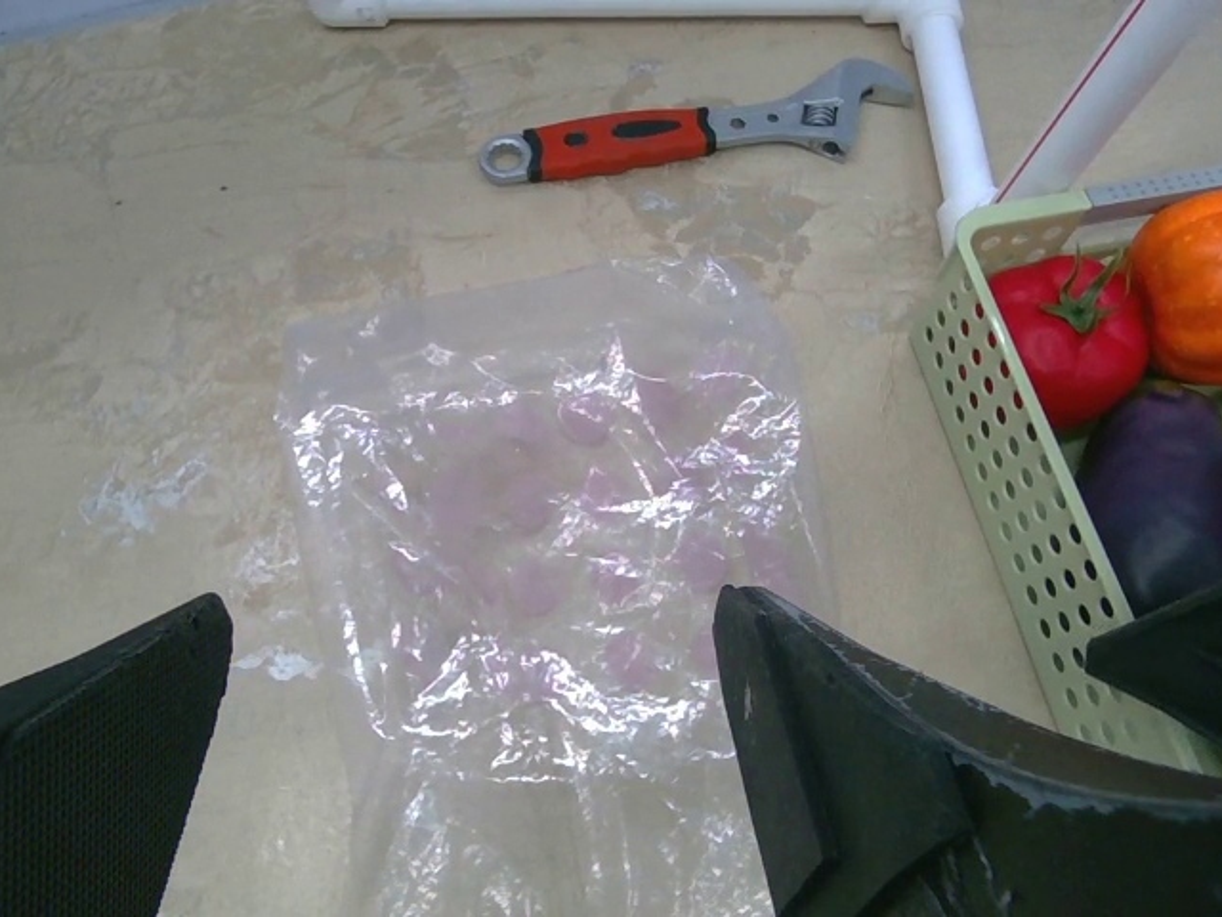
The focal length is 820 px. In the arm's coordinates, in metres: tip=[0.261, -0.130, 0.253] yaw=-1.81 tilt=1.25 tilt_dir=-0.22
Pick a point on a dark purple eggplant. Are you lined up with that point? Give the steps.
Dark purple eggplant: pixel (1159, 472)
Where the gripper would land if lowered vertically: (531, 733)
Offset right in the picture ≈ 0.259 m
Offset up in the picture ≈ 0.093 m
Picture right, in the arm's axes = (cos(yaw), sin(yaw)) = (cos(-1.81), sin(-1.81)) = (-0.237, -0.972)
Picture up, in the arm's axes = (-sin(yaw), cos(yaw)) = (0.972, -0.237)
Move = offset right × picture right + offset up × picture up = 0.259 × (-0.237, -0.972) + 0.093 × (0.972, -0.237) = (0.029, -0.274) m
New position = tip + move = (0.261, -0.130) + (0.029, -0.274) = (0.290, -0.404) m
Distance to move = √(0.029² + (-0.274)²) = 0.276 m
Lined up (within 0.02 m)? 0.276 ≥ 0.02, so no
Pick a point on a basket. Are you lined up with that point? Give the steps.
Basket: pixel (1012, 459)
Where the gripper would land if lowered vertically: (531, 733)
Offset right in the picture ≈ 0.208 m
Offset up in the picture ≈ 0.105 m
Picture right, in the arm's axes = (cos(yaw), sin(yaw)) = (cos(-1.81), sin(-1.81)) = (-0.237, -0.972)
Picture up, in the arm's axes = (-sin(yaw), cos(yaw)) = (0.972, -0.237)
Move = offset right × picture right + offset up × picture up = 0.208 × (-0.237, -0.972) + 0.105 × (0.972, -0.237) = (0.053, -0.227) m
New position = tip + move = (0.261, -0.130) + (0.053, -0.227) = (0.314, -0.357) m
Distance to move = √(0.053² + (-0.227)²) = 0.233 m
Lined up (within 0.02 m)? 0.233 ≥ 0.02, so no
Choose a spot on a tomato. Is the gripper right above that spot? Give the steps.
Tomato: pixel (1070, 304)
Where the gripper would land if lowered vertically: (531, 733)
Offset right in the picture ≈ 0.240 m
Offset up in the picture ≈ 0.172 m
Picture right, in the arm's axes = (cos(yaw), sin(yaw)) = (cos(-1.81), sin(-1.81)) = (-0.237, -0.972)
Picture up, in the arm's axes = (-sin(yaw), cos(yaw)) = (0.972, -0.237)
Move = offset right × picture right + offset up × picture up = 0.240 × (-0.237, -0.972) + 0.172 × (0.972, -0.237) = (0.110, -0.274) m
New position = tip + move = (0.261, -0.130) + (0.110, -0.274) = (0.371, -0.404) m
Distance to move = √(0.110² + (-0.274)²) = 0.295 m
Lined up (within 0.02 m)? 0.295 ≥ 0.02, so no
